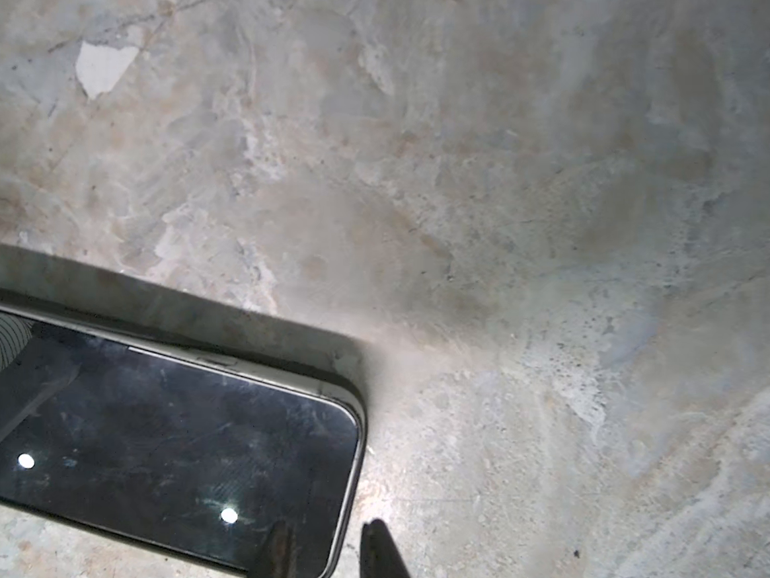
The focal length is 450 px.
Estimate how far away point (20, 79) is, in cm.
14.2
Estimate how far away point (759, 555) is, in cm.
14.6
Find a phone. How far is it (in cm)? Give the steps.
Pixel: (115, 430)
Opposite edges: (98, 532), (152, 331)
Span in the image = sqrt((152 - 98)^2 + (532 - 331)^2) = 208 px
Actual span ≈ 7.4 cm
Depth = focal length * actual span / span in the image = 450 * 7.4 / 208 = 16.0 cm
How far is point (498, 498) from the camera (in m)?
0.152
